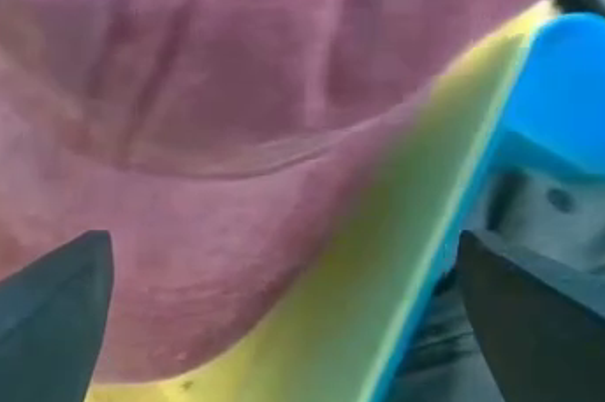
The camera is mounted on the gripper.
Measured at the fingertips, my distance to the maroon cloth @ (190, 14) is 5.1 cm.
